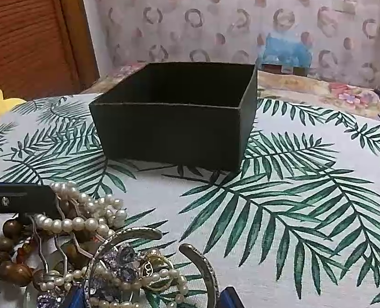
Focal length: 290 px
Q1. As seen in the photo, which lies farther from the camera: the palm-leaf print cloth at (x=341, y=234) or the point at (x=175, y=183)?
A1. The point at (x=175, y=183)

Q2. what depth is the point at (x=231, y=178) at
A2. About 226 mm

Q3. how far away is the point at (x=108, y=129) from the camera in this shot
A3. About 243 mm

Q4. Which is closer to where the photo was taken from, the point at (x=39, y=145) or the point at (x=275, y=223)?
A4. The point at (x=275, y=223)

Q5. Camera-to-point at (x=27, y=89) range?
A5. About 1077 mm

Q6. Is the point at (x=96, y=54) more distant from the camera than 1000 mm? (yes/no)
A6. Yes

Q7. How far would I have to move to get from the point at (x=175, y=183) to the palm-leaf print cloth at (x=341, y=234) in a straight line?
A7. About 130 mm

